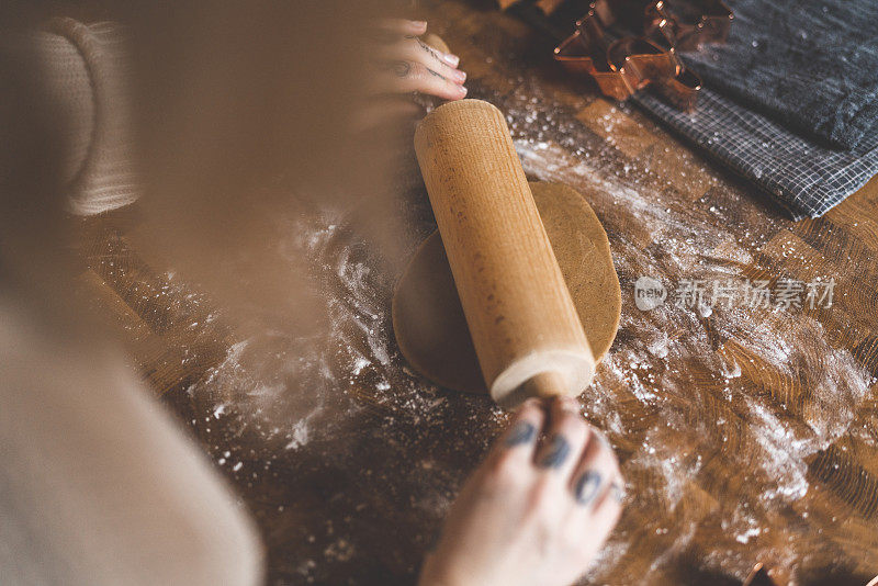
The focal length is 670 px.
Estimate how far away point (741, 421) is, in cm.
46.2
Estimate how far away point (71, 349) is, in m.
0.505
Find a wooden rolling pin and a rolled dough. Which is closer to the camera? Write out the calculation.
Wooden rolling pin: at (501, 256), depth ≈ 43.7 cm
Rolled dough: at (442, 307), depth ≈ 49.1 cm
Compare the depths: 43.7 < 49.1
Answer: wooden rolling pin
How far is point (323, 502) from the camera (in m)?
0.442
